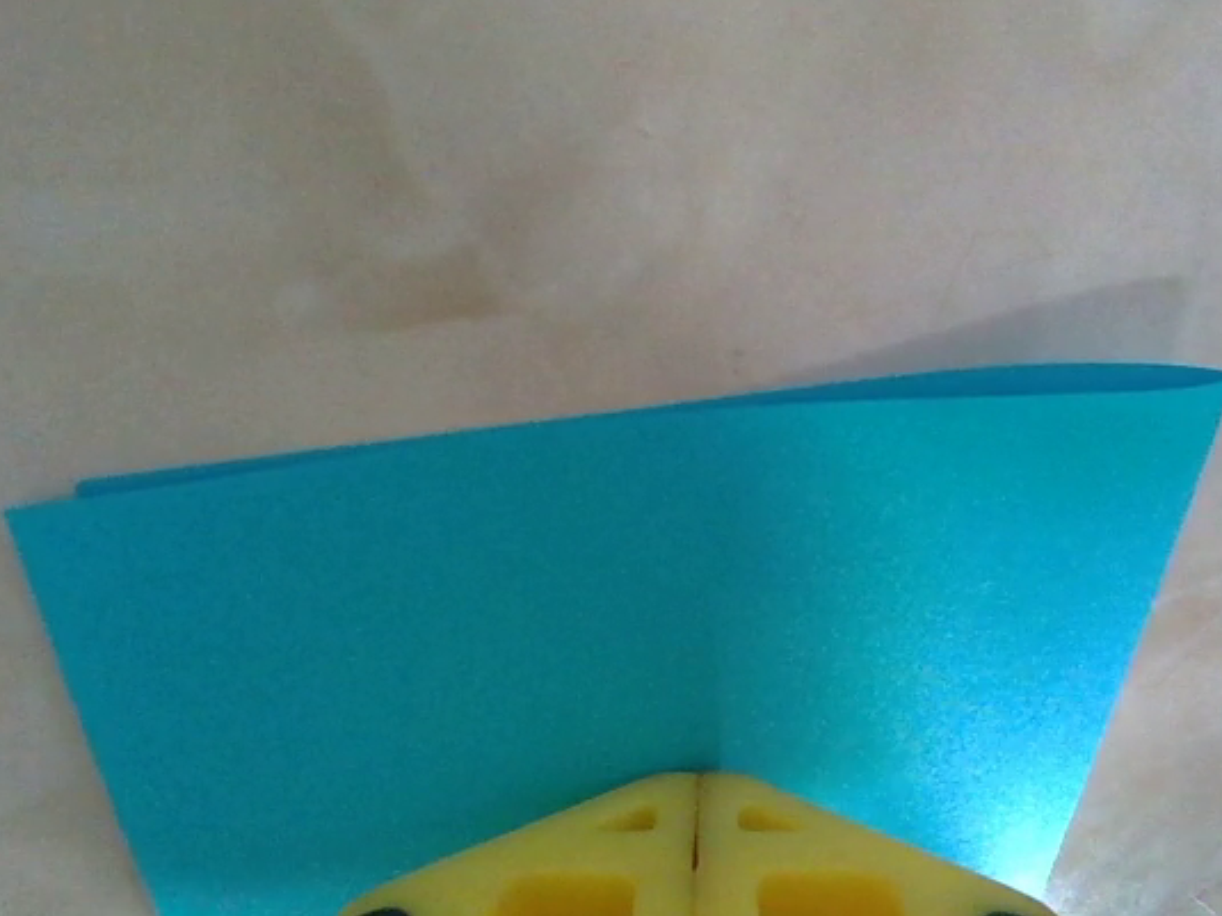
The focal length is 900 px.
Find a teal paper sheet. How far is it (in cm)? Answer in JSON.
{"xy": [350, 663], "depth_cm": 7.0}
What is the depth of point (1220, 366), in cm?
9.6
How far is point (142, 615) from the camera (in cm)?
6.1
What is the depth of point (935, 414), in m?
0.079
